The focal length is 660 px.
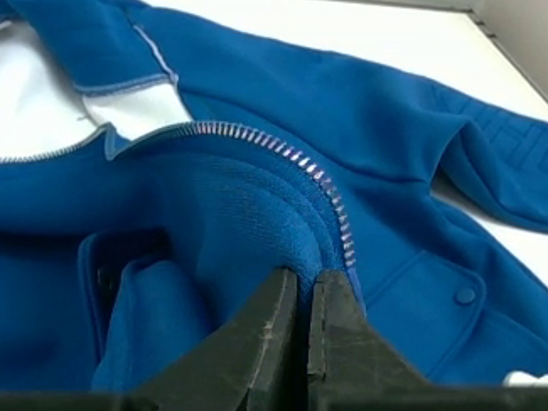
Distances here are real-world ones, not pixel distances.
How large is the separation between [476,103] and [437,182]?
147 millimetres

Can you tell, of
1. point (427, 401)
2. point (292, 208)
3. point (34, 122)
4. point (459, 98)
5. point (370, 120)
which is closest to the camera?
point (427, 401)

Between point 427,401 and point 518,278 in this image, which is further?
point 518,278

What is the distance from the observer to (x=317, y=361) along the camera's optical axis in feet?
0.296

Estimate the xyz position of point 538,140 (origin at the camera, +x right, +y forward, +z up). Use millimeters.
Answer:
(271, 655, 67)

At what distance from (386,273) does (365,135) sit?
4.96 inches

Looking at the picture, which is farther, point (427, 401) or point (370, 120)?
point (370, 120)

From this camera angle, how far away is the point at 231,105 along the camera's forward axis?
48.7 centimetres

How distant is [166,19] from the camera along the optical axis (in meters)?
0.514

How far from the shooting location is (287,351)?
95mm

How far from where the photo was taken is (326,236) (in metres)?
0.154

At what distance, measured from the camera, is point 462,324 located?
44.3cm

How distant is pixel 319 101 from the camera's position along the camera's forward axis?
54.4 cm

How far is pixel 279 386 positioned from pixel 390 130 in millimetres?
450

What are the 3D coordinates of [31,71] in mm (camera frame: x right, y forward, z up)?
(-158, 445, 88)

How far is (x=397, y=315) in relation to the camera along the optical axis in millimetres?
431

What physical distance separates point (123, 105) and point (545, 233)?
1.244ft

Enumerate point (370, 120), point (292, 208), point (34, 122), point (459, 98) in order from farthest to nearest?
1. point (459, 98)
2. point (370, 120)
3. point (34, 122)
4. point (292, 208)

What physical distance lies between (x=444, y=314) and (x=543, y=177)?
248 millimetres

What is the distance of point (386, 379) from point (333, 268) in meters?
0.062

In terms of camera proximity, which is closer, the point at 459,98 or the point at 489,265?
the point at 489,265

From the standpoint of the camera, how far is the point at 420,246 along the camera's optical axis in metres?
0.488

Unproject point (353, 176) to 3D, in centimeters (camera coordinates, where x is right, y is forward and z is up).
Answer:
(6.1, 49.9, 2.2)
